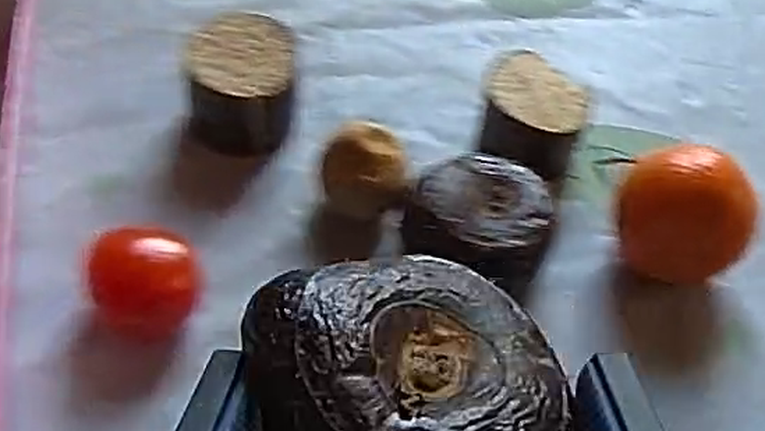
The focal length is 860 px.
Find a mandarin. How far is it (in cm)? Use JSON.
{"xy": [684, 214], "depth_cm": 21.8}
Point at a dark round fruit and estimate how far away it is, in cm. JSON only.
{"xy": [481, 211], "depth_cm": 22.0}
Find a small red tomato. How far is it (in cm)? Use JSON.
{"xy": [145, 278], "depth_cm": 19.1}
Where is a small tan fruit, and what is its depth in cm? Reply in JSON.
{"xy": [364, 169], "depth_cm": 22.7}
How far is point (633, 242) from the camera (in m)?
0.23
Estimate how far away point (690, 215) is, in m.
0.22
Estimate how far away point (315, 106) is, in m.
0.27
